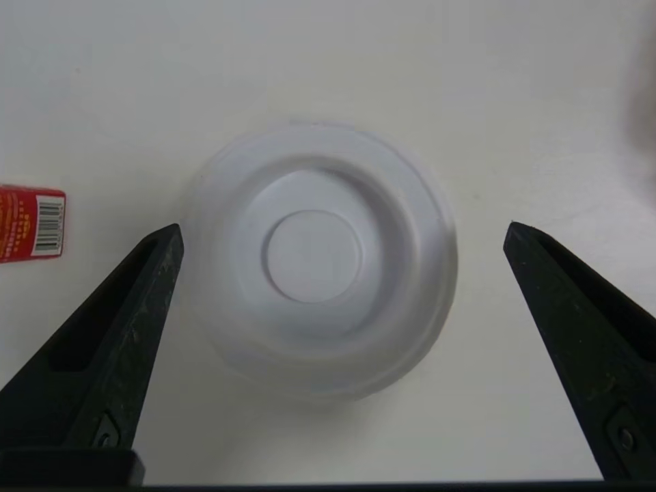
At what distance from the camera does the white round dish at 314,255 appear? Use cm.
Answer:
Its depth is about 18.6 centimetres.
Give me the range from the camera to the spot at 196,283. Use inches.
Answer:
7.9 inches.
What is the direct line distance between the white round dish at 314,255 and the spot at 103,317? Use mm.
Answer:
Close to 108 millimetres.
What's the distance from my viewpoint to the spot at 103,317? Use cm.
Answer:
The depth is 8.6 centimetres.
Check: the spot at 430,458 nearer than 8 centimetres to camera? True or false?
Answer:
False
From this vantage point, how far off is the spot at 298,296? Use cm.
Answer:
Roughly 19.3 centimetres.
